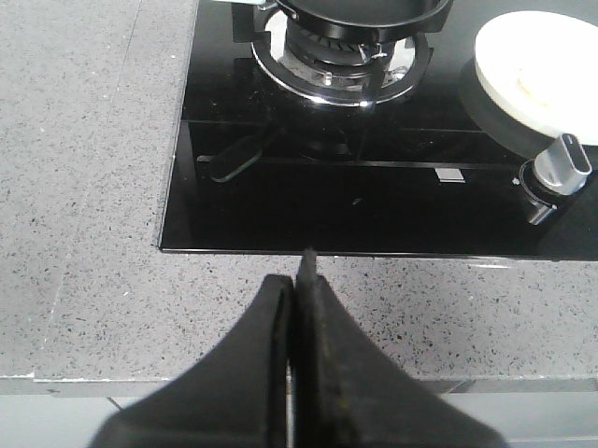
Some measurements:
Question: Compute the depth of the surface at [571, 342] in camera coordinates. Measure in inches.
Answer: 12.3

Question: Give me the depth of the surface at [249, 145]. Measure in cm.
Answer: 38.4

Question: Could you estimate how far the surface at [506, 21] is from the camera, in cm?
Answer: 48.3

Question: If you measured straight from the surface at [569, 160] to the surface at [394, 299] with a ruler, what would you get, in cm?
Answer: 17.5

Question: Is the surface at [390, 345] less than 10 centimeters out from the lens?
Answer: No.

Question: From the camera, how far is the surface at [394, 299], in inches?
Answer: 12.5

